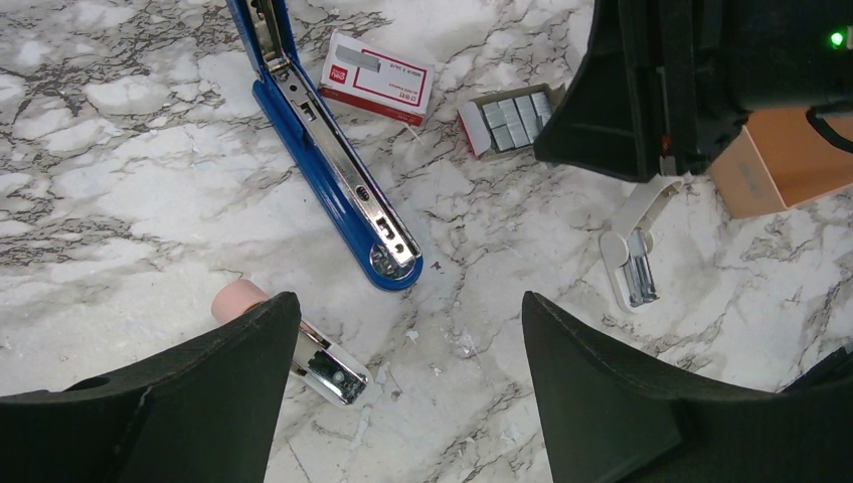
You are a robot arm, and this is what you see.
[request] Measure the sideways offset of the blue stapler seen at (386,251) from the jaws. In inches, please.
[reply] 0.7 inches to the left, more or less.
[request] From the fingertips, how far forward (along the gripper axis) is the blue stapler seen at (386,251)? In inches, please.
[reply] Roughly 2.9 inches ahead of the tips.
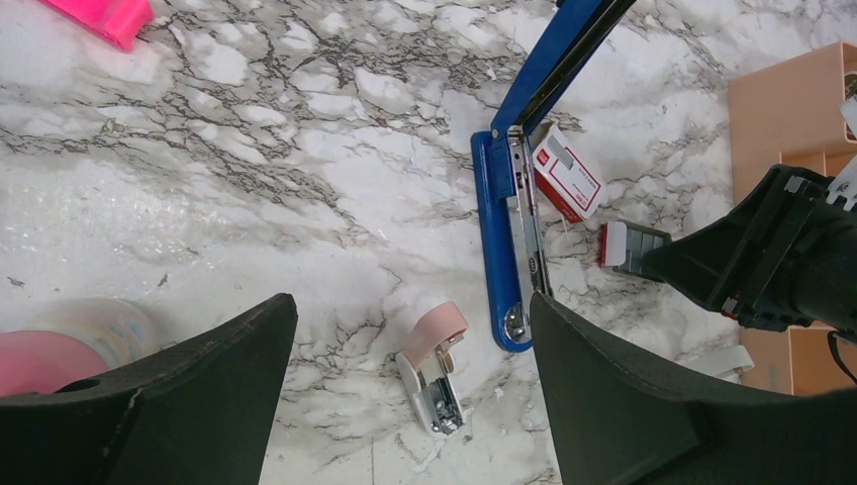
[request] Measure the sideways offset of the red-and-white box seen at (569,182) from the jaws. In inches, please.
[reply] 4.2 inches to the right, more or less.
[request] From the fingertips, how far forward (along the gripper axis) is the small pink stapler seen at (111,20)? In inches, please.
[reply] Roughly 4.9 inches ahead of the tips.
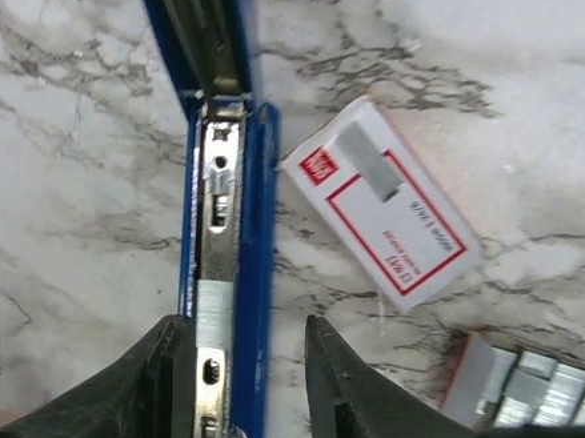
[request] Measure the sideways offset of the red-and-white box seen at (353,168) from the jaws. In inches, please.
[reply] 1.3 inches to the right, more or less.
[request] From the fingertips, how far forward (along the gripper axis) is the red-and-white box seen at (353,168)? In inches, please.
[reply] Roughly 2.6 inches ahead of the tips.
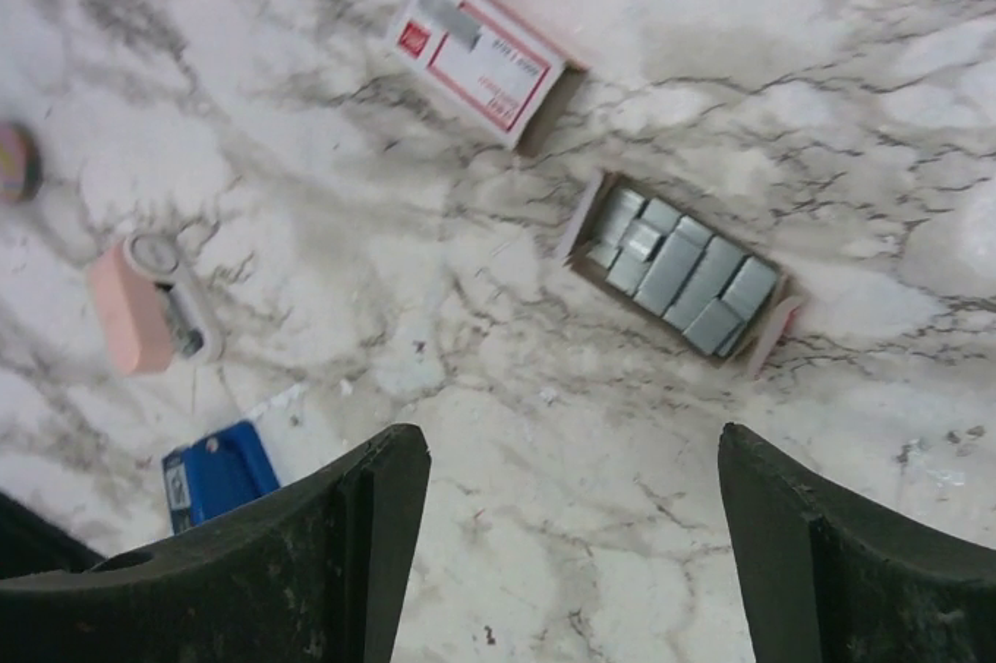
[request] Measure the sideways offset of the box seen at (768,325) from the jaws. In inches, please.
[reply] 2.6 inches to the right, more or less.
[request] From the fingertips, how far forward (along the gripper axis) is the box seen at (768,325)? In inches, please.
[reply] Roughly 2.6 inches ahead of the tips.
